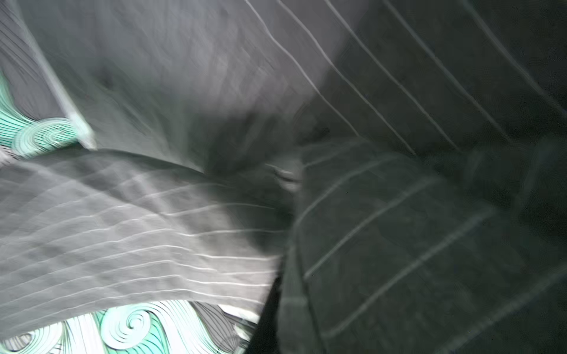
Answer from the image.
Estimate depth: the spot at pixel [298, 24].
8.2 centimetres.

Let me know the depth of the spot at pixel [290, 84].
9.8 centimetres.

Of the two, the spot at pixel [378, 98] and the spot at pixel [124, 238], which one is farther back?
The spot at pixel [124, 238].

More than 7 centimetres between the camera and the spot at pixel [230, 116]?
Yes.

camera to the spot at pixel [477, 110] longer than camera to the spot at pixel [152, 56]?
No.

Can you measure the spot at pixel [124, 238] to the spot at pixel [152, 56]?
12.3 centimetres.

